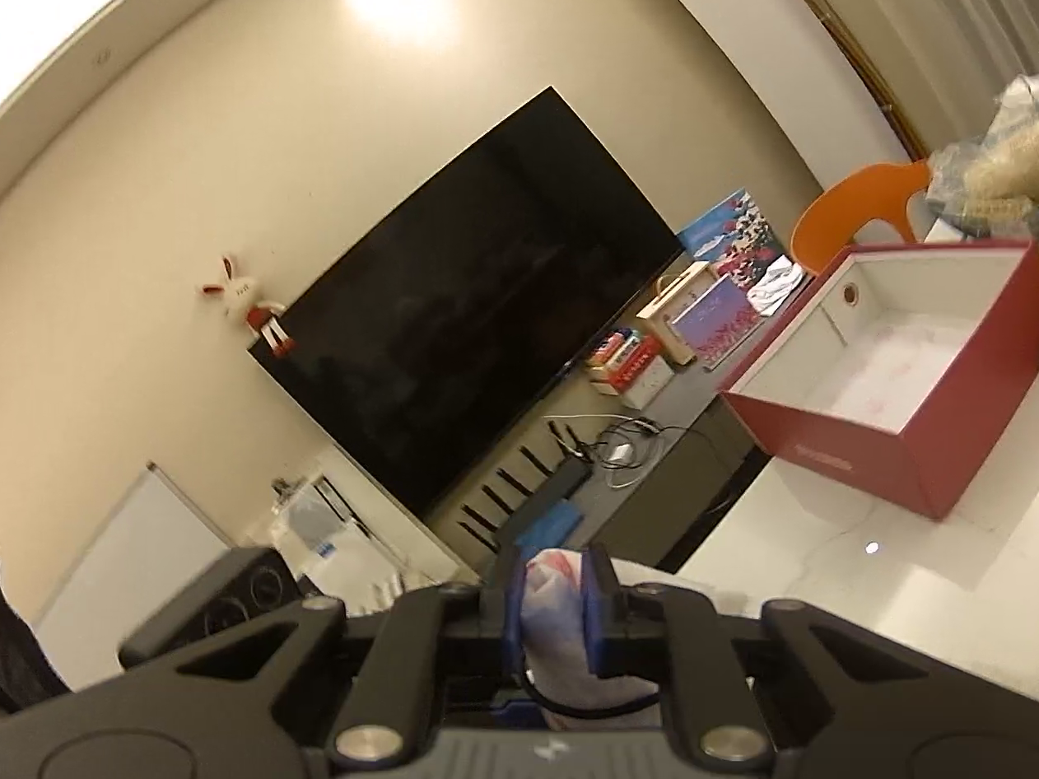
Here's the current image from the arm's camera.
**I want to know how far the television is from the camera. Report lengths in m. Roughly is fine.**
1.8 metres

**What's the distance between the red box @ (892, 376) and the television @ (481, 291) in m? Roughly is fine.**
1.4 metres

**Across, is the television bigger than 0.37 metres?**
yes

**Distance of the red box @ (892, 376) from the lens in m? Roughly is fine.**
0.6 metres

